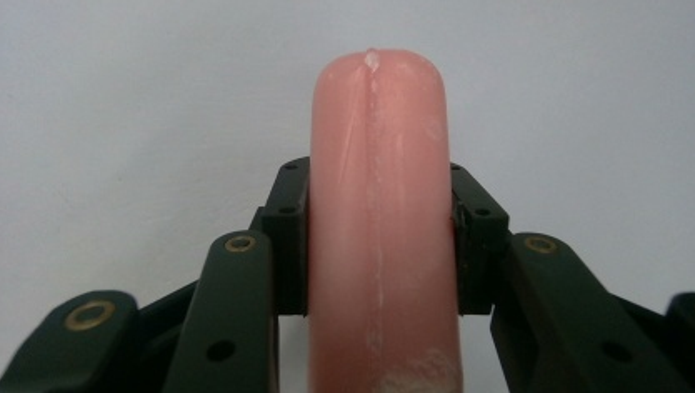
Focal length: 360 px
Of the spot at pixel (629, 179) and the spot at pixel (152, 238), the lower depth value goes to the spot at pixel (152, 238).
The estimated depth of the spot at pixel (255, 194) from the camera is 0.141m.
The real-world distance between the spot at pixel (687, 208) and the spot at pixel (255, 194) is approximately 0.183m.
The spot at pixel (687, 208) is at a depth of 0.155m.
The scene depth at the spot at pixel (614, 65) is 0.170m.
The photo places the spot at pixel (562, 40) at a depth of 0.170m.
